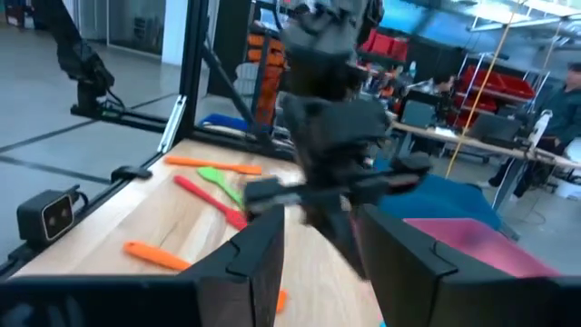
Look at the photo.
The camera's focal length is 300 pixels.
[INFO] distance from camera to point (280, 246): 90 millimeters.
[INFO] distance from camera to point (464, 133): 2191 millimeters.
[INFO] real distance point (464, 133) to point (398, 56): 755 millimeters.
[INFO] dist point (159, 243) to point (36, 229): 130 millimeters.
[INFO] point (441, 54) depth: 4160 millimeters.
